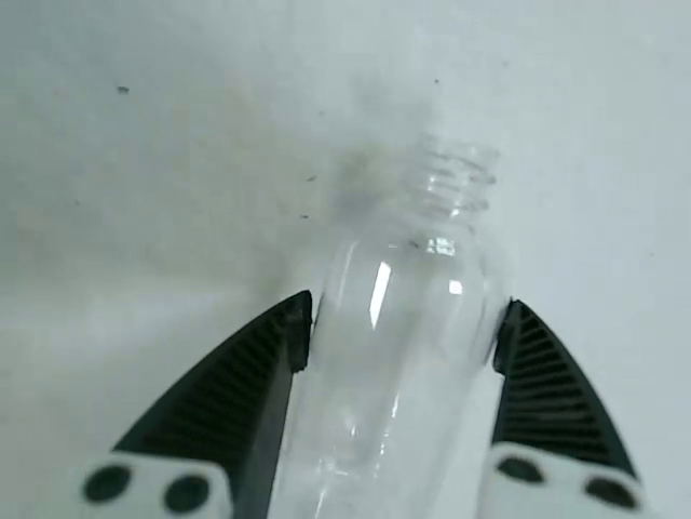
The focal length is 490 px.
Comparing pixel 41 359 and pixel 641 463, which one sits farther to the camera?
pixel 641 463

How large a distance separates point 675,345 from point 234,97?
162 mm

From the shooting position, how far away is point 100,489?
7.2cm

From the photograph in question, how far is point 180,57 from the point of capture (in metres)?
0.112

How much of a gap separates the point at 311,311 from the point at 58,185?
67 mm

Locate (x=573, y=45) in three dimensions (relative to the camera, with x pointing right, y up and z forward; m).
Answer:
(0.058, 0.057, 0.129)

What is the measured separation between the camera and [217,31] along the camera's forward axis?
0.112m

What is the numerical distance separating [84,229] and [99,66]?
3.8cm

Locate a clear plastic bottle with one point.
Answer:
[416, 249]

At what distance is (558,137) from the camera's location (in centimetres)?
13.5

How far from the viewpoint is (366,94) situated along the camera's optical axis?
122 mm

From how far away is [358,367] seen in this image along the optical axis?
0.143 meters

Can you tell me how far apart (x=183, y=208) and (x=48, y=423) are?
0.231 feet

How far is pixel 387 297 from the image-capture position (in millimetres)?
136

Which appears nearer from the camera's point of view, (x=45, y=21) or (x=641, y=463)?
(x=45, y=21)

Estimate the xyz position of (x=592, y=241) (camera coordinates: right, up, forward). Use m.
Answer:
(0.071, 0.005, 0.147)

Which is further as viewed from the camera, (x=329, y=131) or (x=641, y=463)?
(x=641, y=463)

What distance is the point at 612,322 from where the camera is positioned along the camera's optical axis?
159mm
